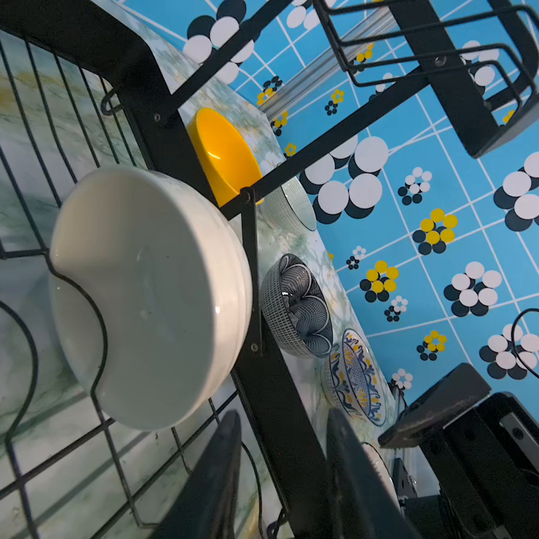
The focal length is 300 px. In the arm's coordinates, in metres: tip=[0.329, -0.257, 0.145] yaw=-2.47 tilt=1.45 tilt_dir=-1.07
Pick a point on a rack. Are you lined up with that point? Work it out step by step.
Rack: pixel (71, 28)
Spot straight below the gripper: (61, 502)
Gap right in the picture ~ -0.157 m, after correcting for the viewing angle (in raw pixels, the point is right of the landing spot)
Gap up in the picture ~ 0.228 m
Picture right, in the arm's axes = (cos(yaw), sin(yaw)) = (cos(-2.47), sin(-2.47)) = (-0.783, -0.622)
Picture up, in the arm's axes = (-sin(yaw), cos(yaw)) = (0.622, -0.783)
Move = gap right * picture right + gap up * picture up = -0.157 * (-0.783, -0.622) + 0.228 * (0.622, -0.783) = (0.265, -0.081) m
New position = tip + move = (0.329, -0.257) + (0.265, -0.081) = (0.594, -0.338) m
Length of the move = sqrt(0.265**2 + (-0.081)**2) = 0.277 m
Lined up (within 0.02 m)? 0.277 >= 0.02, so no
